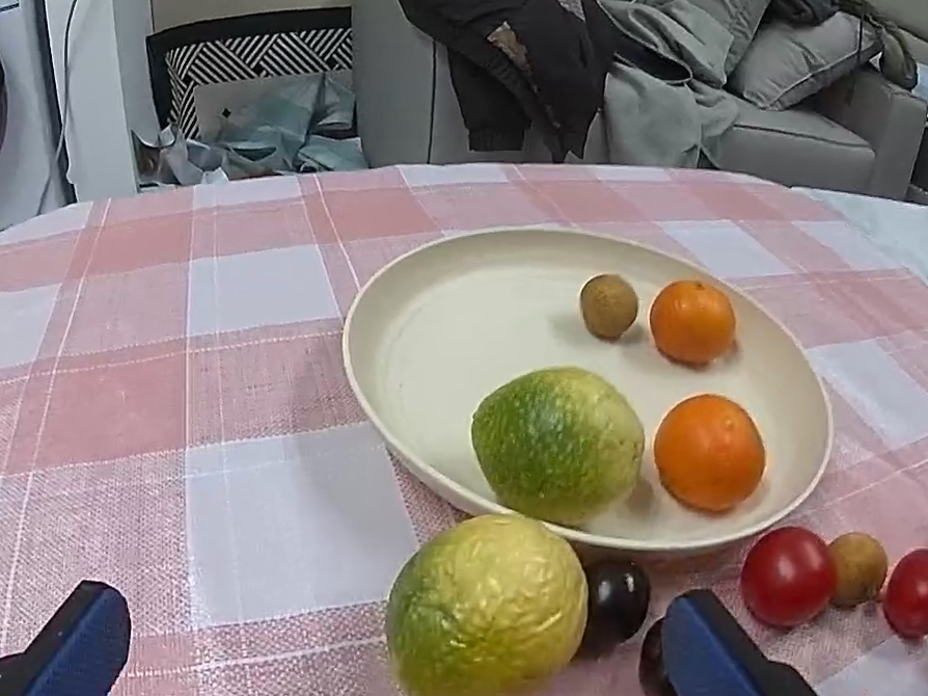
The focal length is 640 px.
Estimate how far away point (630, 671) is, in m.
0.16
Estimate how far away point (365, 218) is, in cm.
37.4
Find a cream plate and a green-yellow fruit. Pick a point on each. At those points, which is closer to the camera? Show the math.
Cream plate: pixel (460, 316), depth ≈ 27.9 cm
Green-yellow fruit: pixel (489, 607), depth ≈ 13.1 cm
Compare the depths: 13.1 < 27.9
Closer to the camera: green-yellow fruit
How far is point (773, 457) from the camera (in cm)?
21.5
